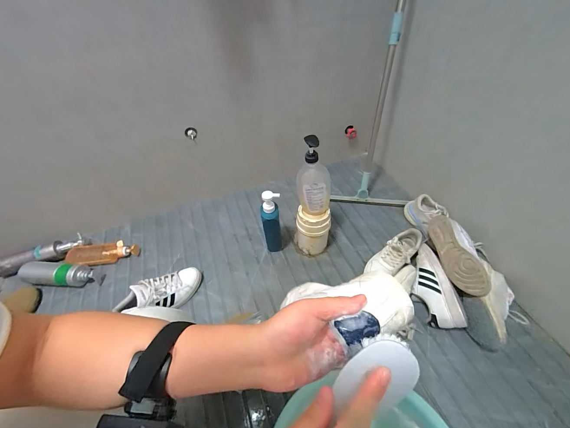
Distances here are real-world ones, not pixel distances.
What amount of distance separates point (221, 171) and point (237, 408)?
0.879 m

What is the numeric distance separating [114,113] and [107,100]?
0.148 ft

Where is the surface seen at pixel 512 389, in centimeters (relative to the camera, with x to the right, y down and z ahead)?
(56.8, 43.8, 60.9)

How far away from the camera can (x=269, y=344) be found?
22.4 centimetres

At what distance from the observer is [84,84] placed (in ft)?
2.357

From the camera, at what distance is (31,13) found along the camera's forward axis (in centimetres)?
57.5

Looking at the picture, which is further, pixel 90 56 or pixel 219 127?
pixel 219 127

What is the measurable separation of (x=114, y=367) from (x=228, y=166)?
3.187 feet

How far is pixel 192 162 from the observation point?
43.56 inches

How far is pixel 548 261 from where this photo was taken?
2.127 ft

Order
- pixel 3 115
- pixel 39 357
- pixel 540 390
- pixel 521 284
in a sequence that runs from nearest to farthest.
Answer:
1. pixel 39 357
2. pixel 540 390
3. pixel 521 284
4. pixel 3 115

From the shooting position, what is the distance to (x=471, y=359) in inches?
25.71

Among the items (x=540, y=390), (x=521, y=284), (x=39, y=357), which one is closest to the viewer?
(x=39, y=357)

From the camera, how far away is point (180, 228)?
39.67 inches

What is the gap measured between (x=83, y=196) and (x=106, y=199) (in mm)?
81

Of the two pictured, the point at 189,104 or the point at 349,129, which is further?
the point at 349,129

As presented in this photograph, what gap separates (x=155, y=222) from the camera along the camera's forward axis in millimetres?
1039

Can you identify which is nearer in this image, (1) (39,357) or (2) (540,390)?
(1) (39,357)

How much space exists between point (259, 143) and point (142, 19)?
1.727 ft

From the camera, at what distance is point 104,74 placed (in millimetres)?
705

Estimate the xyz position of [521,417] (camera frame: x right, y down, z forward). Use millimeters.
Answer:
(557, 480, 576)

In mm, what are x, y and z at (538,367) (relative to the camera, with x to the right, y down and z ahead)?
(649, 394, 625)

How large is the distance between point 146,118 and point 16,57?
31.5 centimetres
